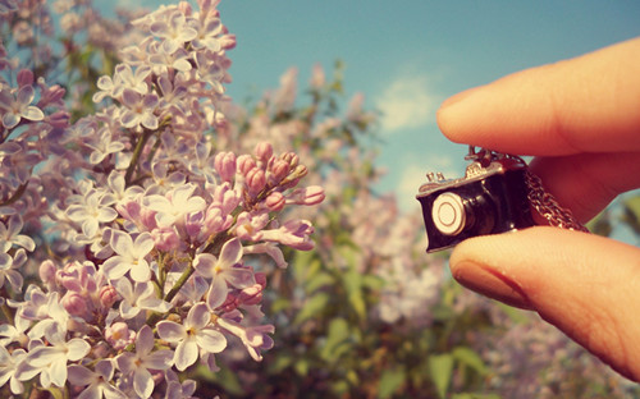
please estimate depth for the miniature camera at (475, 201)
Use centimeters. 15.5 centimeters
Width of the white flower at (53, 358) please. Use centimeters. 1.2 centimeters
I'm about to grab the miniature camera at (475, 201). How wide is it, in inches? 0.8 inches
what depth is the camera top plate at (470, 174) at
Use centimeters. 16.0 centimeters
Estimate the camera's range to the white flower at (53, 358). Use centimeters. 14.4 centimeters
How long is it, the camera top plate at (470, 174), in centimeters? 2.0 centimeters
